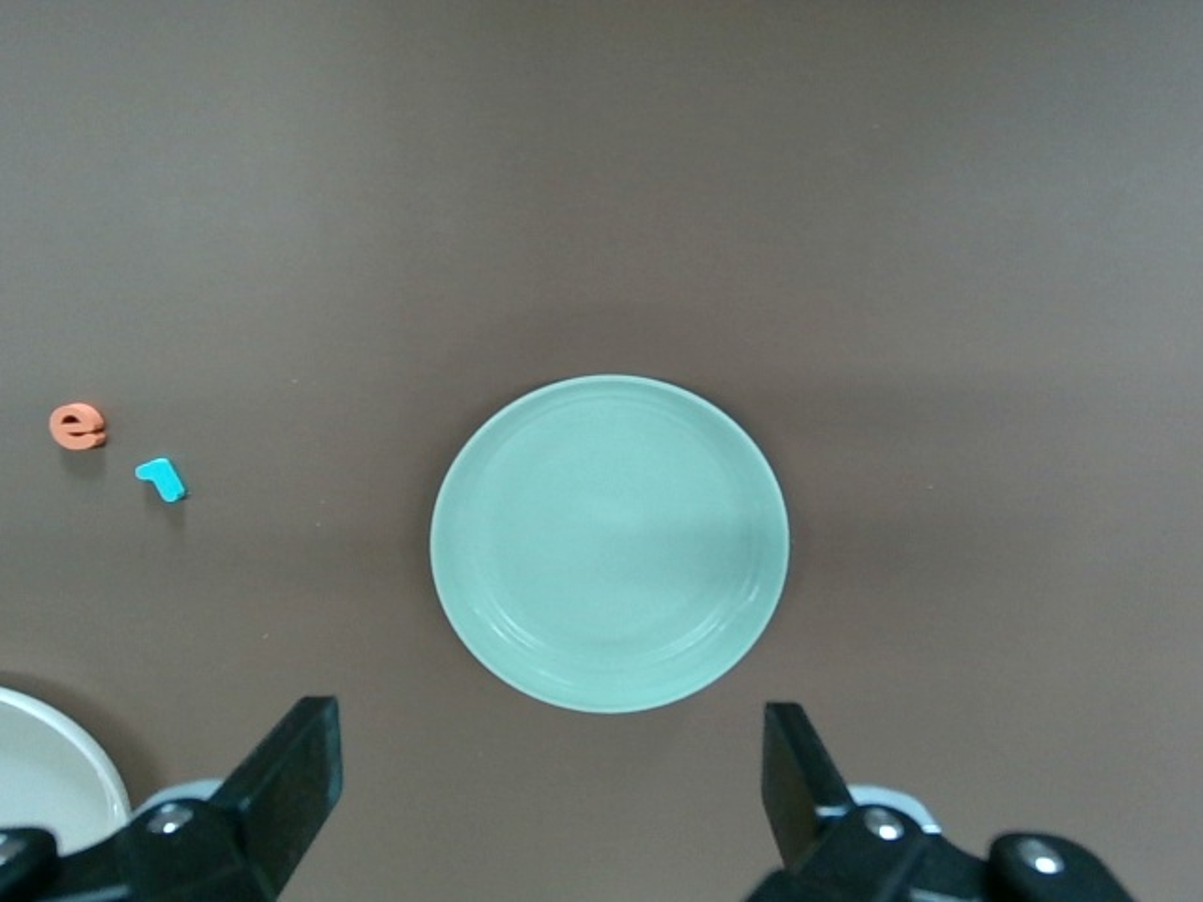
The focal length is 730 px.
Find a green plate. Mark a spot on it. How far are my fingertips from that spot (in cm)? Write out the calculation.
Where the fingertips would meet: at (558, 718), depth ≈ 16.4 cm
Green plate: at (611, 530), depth ≈ 42.5 cm
Forward = object depth − fingertip depth = 42.5 − 16.4 = 26.1 cm
Right of the fingertips ≈ 1.4 cm
Down from the fingertips ≈ -1.5 cm
Total distance = √(forward² + right² + down²) = √(26.1² + 1.4² + (-1.5)²) = 26.2 cm
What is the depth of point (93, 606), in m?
0.442
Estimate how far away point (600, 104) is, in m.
0.375
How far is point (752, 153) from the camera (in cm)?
38.0
